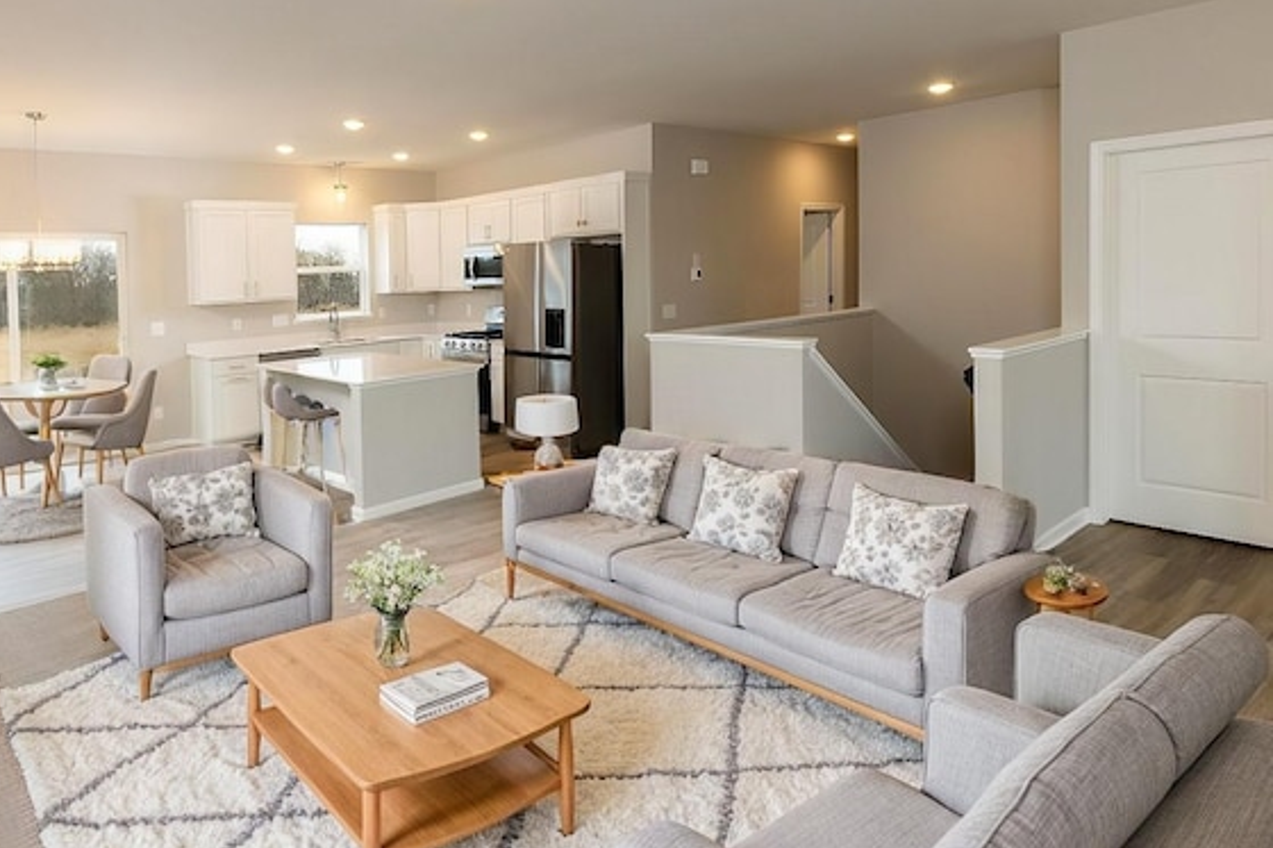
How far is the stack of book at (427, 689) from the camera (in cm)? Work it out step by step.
Opposite edges: (385, 708), (486, 676)
Real size ≈ 28.1 cm
Size in the image = √((486 - 385)² + (708 - 676)²) = 106 px
Focal length ≈ 930 px
Depth = focal length × real size / size in the image = 930 × 28.1 / 106 = 246.5 cm
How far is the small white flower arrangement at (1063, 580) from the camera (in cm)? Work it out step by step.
Opposite edges: (1042, 578), (1089, 578)
Real size ≈ 13.6 cm
Size in the image = 1089 - 1042 = 47 px
Depth = focal length × real size / size in the image = 930 × 13.6 / 47 = 269.1 cm
